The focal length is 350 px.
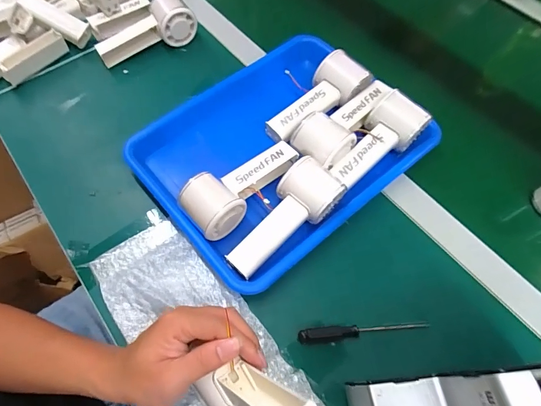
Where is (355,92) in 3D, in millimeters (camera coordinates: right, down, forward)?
(105, -139, 467)

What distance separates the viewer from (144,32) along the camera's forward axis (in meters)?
0.514

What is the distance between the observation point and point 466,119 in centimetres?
78.4

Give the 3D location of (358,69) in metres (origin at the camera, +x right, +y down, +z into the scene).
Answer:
(0.109, -0.168, 0.468)

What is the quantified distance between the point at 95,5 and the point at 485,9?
0.800m

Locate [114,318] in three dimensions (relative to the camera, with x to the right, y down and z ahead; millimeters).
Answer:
(-166, 123, 345)

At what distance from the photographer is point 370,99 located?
0.466 metres

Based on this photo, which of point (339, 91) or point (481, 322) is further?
point (339, 91)

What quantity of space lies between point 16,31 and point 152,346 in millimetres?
510

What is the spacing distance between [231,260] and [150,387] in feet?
0.472

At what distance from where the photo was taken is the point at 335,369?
1.148 ft

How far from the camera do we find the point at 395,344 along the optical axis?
36.4 centimetres

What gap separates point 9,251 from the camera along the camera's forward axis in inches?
26.49

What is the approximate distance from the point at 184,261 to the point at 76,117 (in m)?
0.288

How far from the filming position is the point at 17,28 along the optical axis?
479 millimetres

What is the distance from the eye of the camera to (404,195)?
430mm

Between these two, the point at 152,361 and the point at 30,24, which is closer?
the point at 152,361

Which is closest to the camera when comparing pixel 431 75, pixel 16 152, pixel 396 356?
pixel 396 356

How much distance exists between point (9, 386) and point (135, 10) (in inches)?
21.64

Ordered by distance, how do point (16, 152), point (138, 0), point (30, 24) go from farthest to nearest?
1. point (138, 0)
2. point (30, 24)
3. point (16, 152)

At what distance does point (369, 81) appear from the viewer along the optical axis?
1.541ft

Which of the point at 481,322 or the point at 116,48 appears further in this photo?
the point at 116,48

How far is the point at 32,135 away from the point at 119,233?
21.7 centimetres
